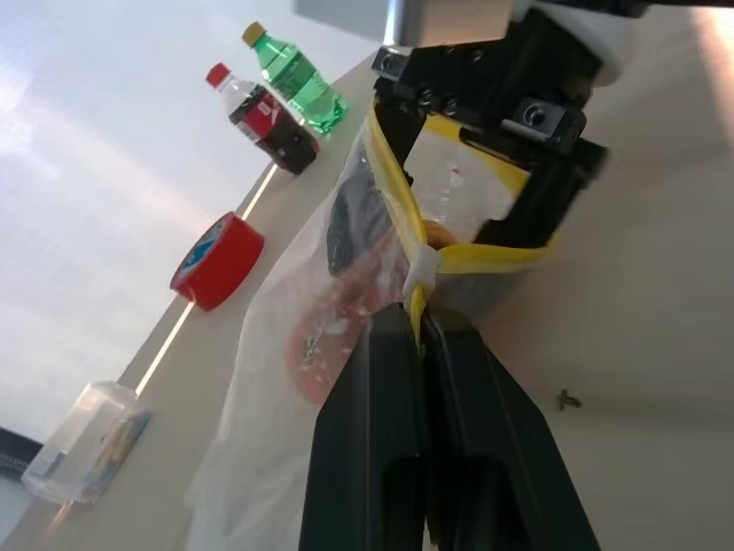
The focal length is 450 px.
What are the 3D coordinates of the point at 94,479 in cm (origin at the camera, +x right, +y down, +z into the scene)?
(-23.4, 17.5, 38.7)

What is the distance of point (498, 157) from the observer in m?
0.148

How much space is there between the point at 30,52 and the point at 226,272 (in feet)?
1.850

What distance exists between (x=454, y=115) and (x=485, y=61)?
0.060 ft

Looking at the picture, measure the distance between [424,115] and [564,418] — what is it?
4.26 inches

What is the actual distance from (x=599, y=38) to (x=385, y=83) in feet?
0.220

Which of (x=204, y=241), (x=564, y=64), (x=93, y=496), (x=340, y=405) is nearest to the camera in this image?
(x=340, y=405)

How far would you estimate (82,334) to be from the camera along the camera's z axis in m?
0.762

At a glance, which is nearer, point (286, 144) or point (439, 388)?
point (439, 388)

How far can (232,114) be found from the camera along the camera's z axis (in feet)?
1.880

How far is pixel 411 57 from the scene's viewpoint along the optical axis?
14.6cm

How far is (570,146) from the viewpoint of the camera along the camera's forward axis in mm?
131

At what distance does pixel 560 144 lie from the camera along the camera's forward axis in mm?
129

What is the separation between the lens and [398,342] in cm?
7.5

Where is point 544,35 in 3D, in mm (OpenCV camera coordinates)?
(48, -65, 122)

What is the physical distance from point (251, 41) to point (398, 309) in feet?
1.916

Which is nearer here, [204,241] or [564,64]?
[564,64]

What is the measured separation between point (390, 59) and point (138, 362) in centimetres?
57.0

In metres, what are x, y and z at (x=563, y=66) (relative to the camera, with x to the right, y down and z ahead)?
(0.055, -0.059, 0.127)

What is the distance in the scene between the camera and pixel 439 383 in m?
0.069

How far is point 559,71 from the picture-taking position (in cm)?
12.7

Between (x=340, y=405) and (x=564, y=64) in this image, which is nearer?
(x=340, y=405)

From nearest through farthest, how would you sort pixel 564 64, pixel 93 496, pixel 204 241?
1. pixel 564 64
2. pixel 93 496
3. pixel 204 241
